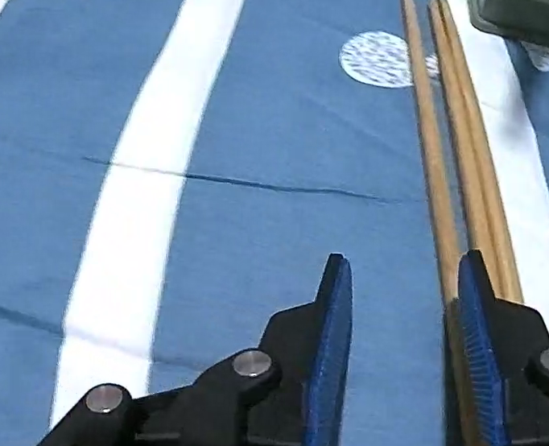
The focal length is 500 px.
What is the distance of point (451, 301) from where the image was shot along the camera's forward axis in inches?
5.64

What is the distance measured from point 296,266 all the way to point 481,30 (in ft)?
0.524

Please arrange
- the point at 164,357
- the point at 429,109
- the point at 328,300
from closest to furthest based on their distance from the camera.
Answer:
the point at 328,300
the point at 164,357
the point at 429,109

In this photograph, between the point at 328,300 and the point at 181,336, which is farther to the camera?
the point at 181,336

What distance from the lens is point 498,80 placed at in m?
0.199

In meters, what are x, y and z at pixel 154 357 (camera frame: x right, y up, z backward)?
(-0.035, -0.038, -0.136)

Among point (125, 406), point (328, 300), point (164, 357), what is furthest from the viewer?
point (164, 357)

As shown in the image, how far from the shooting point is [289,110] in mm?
186

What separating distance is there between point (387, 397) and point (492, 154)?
10.3 centimetres

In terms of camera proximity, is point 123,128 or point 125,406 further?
point 123,128

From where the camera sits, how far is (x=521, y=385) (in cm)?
7.4

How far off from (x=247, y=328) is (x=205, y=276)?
0.068 ft

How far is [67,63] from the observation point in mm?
197

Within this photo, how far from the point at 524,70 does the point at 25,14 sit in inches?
9.91

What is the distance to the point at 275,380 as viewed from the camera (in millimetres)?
84

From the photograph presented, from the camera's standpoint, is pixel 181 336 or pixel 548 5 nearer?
pixel 181 336

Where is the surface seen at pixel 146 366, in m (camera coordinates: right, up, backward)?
(-0.038, -0.041, -0.134)

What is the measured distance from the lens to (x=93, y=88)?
0.621ft

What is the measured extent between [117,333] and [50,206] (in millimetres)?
52

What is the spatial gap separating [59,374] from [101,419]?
0.066 m

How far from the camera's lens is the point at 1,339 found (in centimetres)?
13.5

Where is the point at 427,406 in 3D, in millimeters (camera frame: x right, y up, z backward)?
(40, -52, -128)

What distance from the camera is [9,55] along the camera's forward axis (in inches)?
7.88
